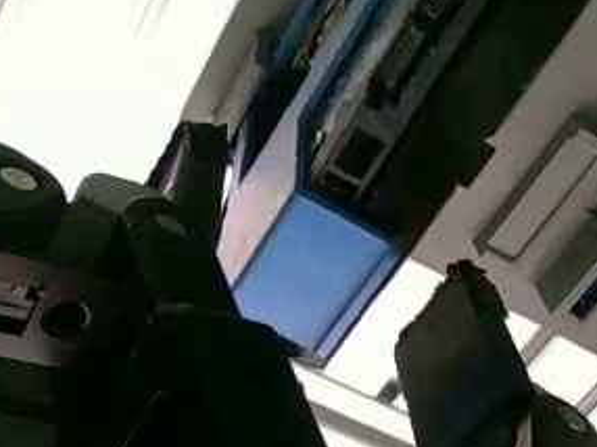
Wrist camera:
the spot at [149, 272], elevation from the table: 7.8 in
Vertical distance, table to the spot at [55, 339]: 7.7 in
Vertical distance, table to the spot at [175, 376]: 8.5 in
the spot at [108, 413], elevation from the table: 8.1 in
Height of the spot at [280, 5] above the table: 0.0 in
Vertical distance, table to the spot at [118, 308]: 7.7 in
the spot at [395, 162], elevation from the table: 6.1 in
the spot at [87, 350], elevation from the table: 7.8 in
